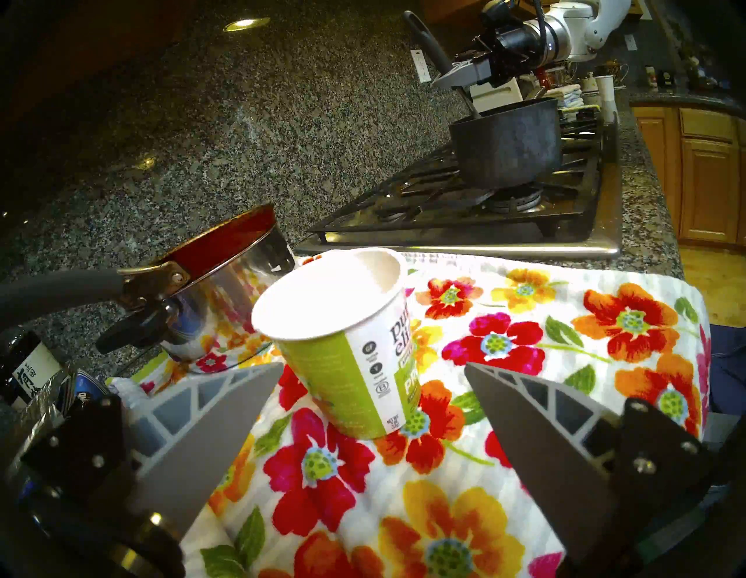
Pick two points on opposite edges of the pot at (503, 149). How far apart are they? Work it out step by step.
Physical size ≈ 13.5 cm
Edge pixels: (457, 159), (560, 132)
Apparent size = √((560 - 457)² + (159 - 132)²) = 106 px
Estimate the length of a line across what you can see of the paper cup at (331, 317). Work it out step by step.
Physical size ≈ 11.4 cm
Edge pixels: (325, 253), (344, 433)
Apparent size = √((344 - 325)² + (433 - 253)²) = 181 px
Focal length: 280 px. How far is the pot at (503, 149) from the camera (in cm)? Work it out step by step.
Distance from the camera = focal length · physical size / apparent size = 280 · 13.5 / 106 = 35.7 cm
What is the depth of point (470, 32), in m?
1.082
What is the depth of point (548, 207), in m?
0.337
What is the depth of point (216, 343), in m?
0.270
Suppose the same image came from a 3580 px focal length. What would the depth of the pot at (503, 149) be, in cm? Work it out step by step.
Distance from the camera = focal length · physical size / apparent size = 3580 · 13.5 / 106 = 455.9 cm
